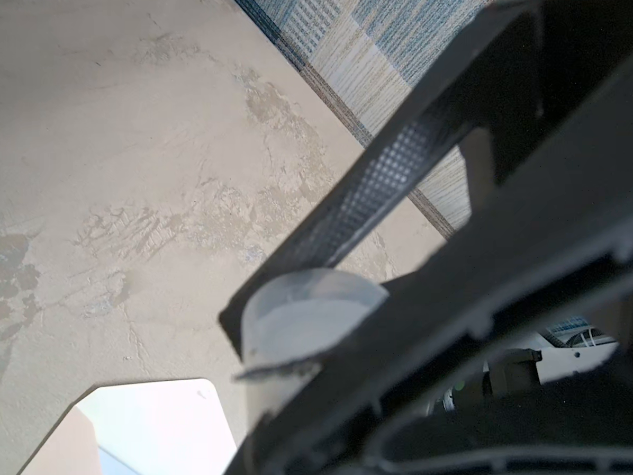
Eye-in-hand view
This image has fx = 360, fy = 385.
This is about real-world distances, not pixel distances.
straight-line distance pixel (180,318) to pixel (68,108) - 8.9 inches
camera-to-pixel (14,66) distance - 13.7 inches
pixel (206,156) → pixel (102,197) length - 4.9 inches
